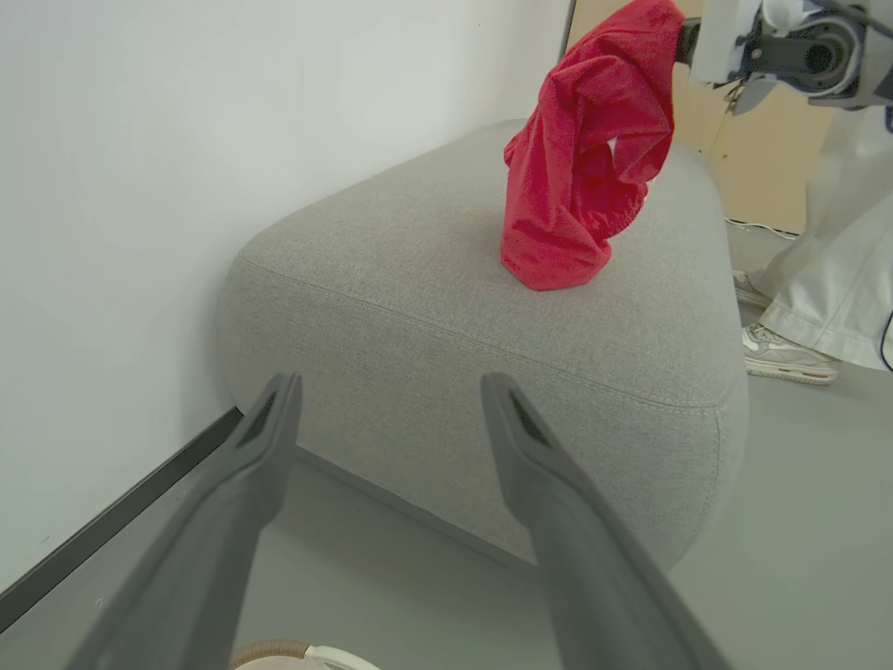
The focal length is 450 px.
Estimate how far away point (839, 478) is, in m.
0.692
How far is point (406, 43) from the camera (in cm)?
72.0
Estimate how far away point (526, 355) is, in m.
0.374
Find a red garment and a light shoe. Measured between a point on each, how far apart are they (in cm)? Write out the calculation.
Red garment: at (586, 177), depth: about 37.6 cm
Light shoe: at (791, 354), depth: about 86.8 cm
Difference in the image plane: about 64.3 cm
Depth difference = 86.8 - 37.6 = 49.2 cm
Total distance = sqrt(difference in the image plane^2 + depth difference^2) = sqrt(64.3^2 + 49.2^2) = 81.0 cm
